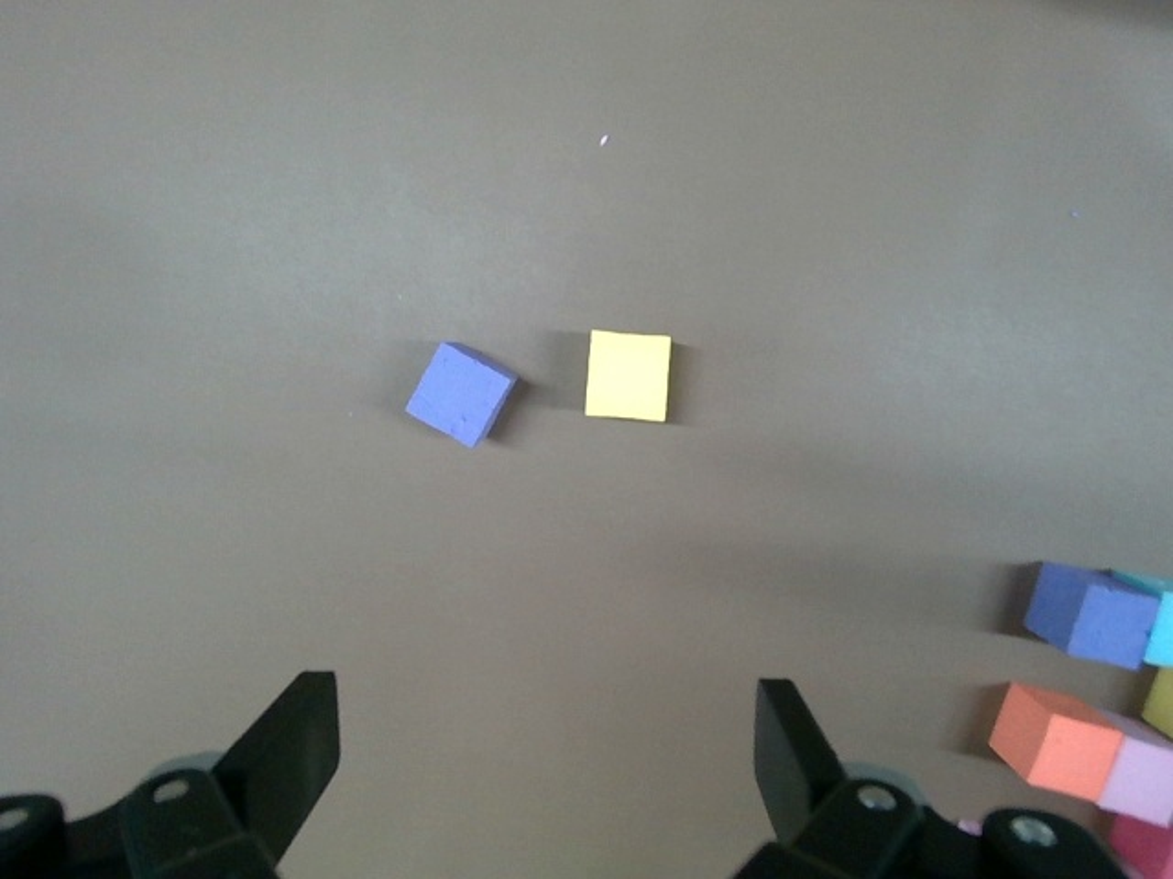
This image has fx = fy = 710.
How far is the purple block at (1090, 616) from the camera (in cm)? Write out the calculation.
Real size ≈ 6.6 cm
Endpoints: (1079, 656), (1103, 575)
Apparent size = √((1103 - 1079)² + (656 - 575)²) = 84 px
Depth = focal length · real size / apparent size = 710 · 6.6 / 84 = 55.8 cm
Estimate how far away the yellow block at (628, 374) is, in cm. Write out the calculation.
Real size ≈ 6.3 cm
Endpoints: (625, 418), (631, 334)
Apparent size = √((631 - 625)² + (418 - 334)²) = 84 px
Depth = focal length · real size / apparent size = 710 · 6.3 / 84 = 53.2 cm
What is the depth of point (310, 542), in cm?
61.7
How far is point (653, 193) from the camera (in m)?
0.569
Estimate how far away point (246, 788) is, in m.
0.114
